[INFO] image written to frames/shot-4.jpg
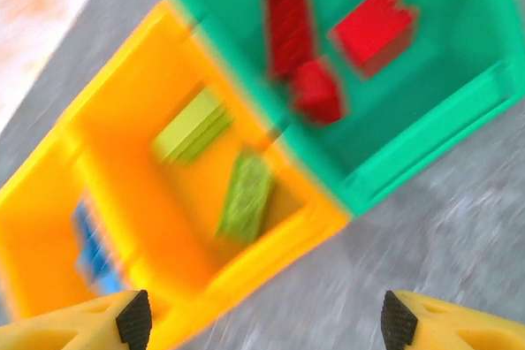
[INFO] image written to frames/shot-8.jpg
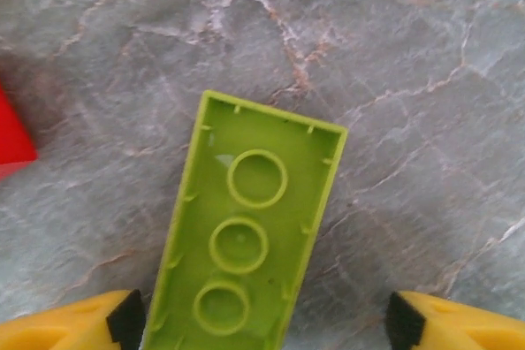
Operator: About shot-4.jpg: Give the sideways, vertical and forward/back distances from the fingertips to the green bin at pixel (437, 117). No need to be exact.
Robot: Right: 9 centimeters; up: 2 centimeters; forward: 11 centimeters.
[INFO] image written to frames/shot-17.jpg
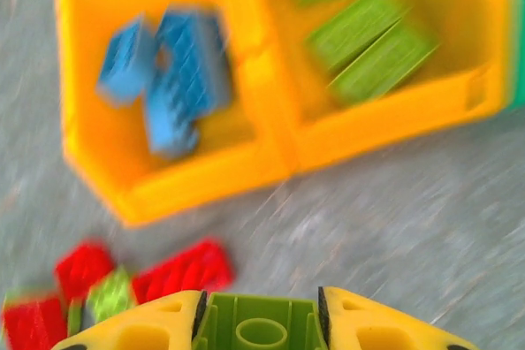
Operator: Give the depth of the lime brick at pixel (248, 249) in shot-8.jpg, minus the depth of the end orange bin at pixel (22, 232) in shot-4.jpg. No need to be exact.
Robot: -21 centimeters.
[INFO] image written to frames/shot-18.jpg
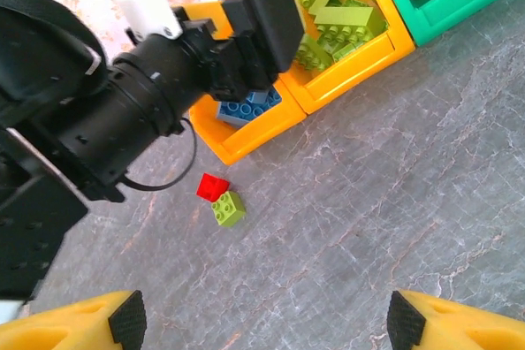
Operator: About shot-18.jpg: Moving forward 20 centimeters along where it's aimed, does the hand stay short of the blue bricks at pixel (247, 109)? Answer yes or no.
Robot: Yes.
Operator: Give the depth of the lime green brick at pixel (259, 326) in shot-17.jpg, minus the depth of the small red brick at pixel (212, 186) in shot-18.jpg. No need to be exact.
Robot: -36 centimeters.
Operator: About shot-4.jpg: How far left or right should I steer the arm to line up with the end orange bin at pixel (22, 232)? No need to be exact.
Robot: Left: 21 centimeters.
